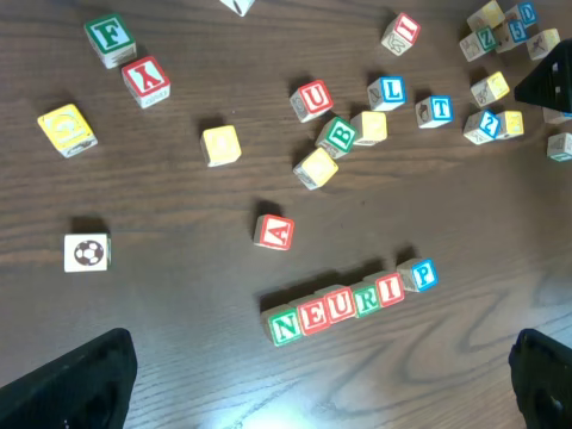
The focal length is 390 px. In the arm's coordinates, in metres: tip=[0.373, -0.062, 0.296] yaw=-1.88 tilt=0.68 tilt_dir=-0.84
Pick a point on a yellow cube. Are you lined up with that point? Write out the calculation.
Yellow cube: pixel (219, 143)
Going straight down, the gripper lands at: (197, 283)
Gap right in the image ≈ 0.011 m
Gap up in the image ≈ 0.131 m
Image right, in the arm's axes = (cos(yaw), sin(yaw)) = (cos(-1.88), sin(-1.88)) = (-0.304, -0.953)
Image up, in the arm's axes = (-sin(yaw), cos(yaw)) = (0.953, -0.304)
Move = gap right · image right + gap up · image up = 0.011 · (-0.304, -0.953) + 0.131 · (0.953, -0.304) = (0.121, -0.050) m
Goal = tip + move = (0.373, -0.062) + (0.121, -0.050) = (0.494, -0.112) m
Distance to move = √(0.121² + (-0.050)²) = 0.131 m
Lined up (within 0.02 m)? 0.131 ≥ 0.02, so no
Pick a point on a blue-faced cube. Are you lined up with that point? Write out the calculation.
Blue-faced cube: pixel (386, 93)
Going straight down, the gripper lands at: (197, 283)
Gap right in the image ≈ 0.191 m
Gap up in the image ≈ 0.211 m
Image right, in the arm's axes = (cos(yaw), sin(yaw)) = (cos(-1.88), sin(-1.88)) = (-0.304, -0.953)
Image up, in the arm's axes = (-sin(yaw), cos(yaw)) = (0.953, -0.304)
Move = gap right · image right + gap up · image up = 0.191 · (-0.304, -0.953) + 0.211 · (0.953, -0.304) = (0.143, -0.246) m
Goal = tip + move = (0.373, -0.062) + (0.143, -0.246) = (0.516, -0.308) m
Distance to move = √(0.143² + (-0.246)²) = 0.285 m
Lined up (within 0.02 m)? 0.285 ≥ 0.02, so no
